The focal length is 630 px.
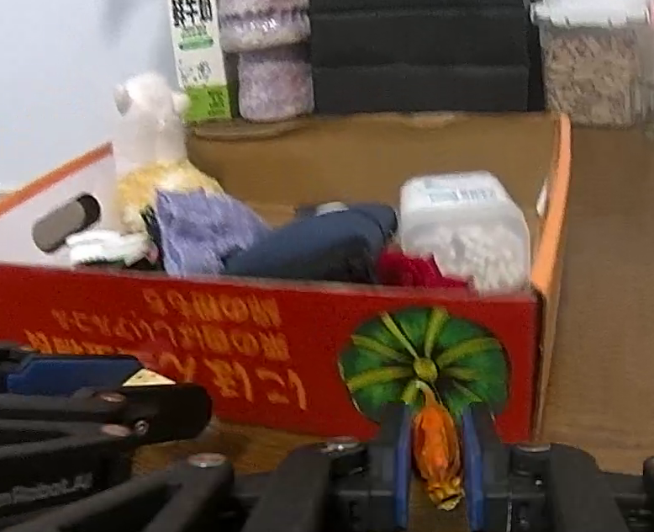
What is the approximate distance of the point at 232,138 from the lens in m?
0.458

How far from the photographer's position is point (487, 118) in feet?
1.253

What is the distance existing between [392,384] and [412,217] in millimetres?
126

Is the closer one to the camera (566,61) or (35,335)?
(35,335)

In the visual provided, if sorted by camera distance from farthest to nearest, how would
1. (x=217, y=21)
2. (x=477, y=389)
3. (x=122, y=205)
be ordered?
(x=217, y=21) → (x=122, y=205) → (x=477, y=389)

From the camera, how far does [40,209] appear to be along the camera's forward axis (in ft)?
1.271

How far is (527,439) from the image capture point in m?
0.207

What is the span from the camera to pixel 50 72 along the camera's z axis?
1096 mm

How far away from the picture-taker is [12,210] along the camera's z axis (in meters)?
0.366

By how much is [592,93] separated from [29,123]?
1089mm

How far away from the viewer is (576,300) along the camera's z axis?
1.000ft

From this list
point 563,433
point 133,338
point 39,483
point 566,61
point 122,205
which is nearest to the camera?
point 39,483

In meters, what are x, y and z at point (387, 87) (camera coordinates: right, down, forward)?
(0.063, -0.199, 0.679)

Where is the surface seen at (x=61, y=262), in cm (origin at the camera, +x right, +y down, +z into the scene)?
(-17.6, -0.3, 38.8)

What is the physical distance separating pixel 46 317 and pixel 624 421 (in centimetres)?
25.5

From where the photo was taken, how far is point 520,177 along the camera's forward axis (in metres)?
0.388

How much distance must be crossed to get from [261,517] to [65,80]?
1.183 meters

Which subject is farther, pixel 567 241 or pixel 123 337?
pixel 567 241

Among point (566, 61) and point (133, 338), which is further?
point (566, 61)

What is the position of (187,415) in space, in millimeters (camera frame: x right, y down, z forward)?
(-45, 47, 193)

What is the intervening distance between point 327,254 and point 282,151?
0.219 m

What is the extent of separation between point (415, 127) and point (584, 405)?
0.749 ft

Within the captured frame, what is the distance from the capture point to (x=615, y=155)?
1.671 feet
